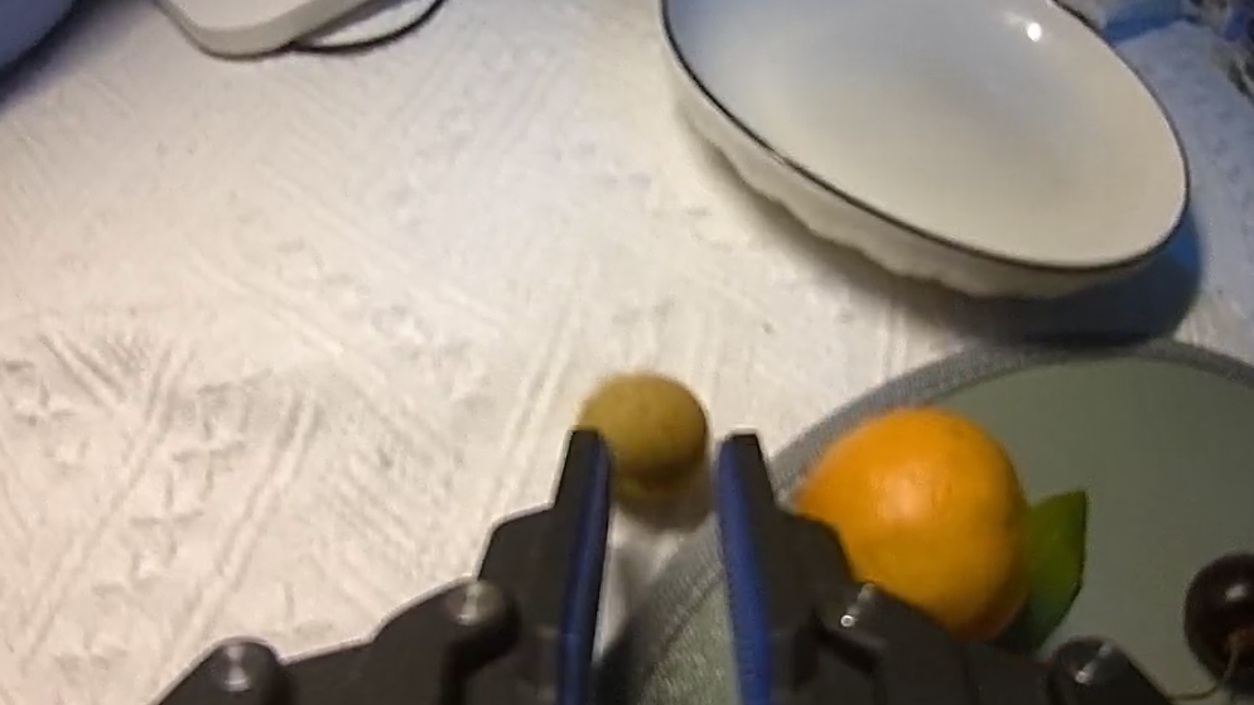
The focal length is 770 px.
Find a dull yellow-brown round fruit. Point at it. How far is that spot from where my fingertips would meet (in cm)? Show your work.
Where the fingertips would meet: at (657, 468), depth ≈ 13.1 cm
Dull yellow-brown round fruit: at (646, 416), depth ≈ 13.6 cm
Ahead = object depth - fingertip depth = 13.6 - 13.1 = 0.5 cm
Right of the fingertips ≈ -0.2 cm
Down from the fingertips ≈ -0.8 cm
Total distance = √(ahead² + right² + down²) = √(0.5² + (-0.2)² + (-0.8)²) = 1.0 cm
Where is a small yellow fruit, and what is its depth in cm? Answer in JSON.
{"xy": [919, 496], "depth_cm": 10.9}
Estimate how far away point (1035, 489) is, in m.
0.156
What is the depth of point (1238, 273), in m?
0.224
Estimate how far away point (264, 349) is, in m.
0.153
